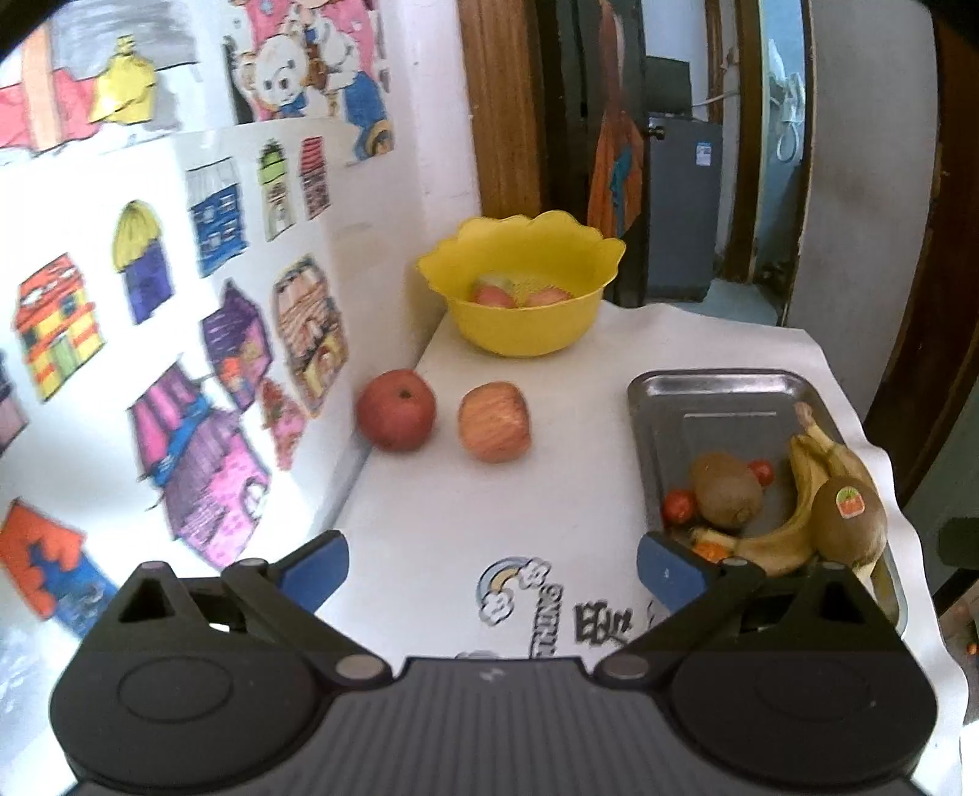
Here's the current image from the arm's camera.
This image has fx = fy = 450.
Size comparison in the real world: which is bigger, the dark red round apple or the yellow bowl located at column 549, row 250?

The yellow bowl.

relative to the metal tray located at column 684, row 413, is the dark red round apple left or right in the picture?

Left.

If someone dragged the yellow bowl located at column 549, row 250 to the dark red round apple, would that drag bring the object closer to the camera or farther from it?

Closer.

in this photo, which way does the yellow bowl located at column 549, row 250 have to slide to end up at the dark red round apple: right or left?

Left.

Against the yellow bowl located at column 549, row 250, is the dark red round apple down or up in the picture?

Down.

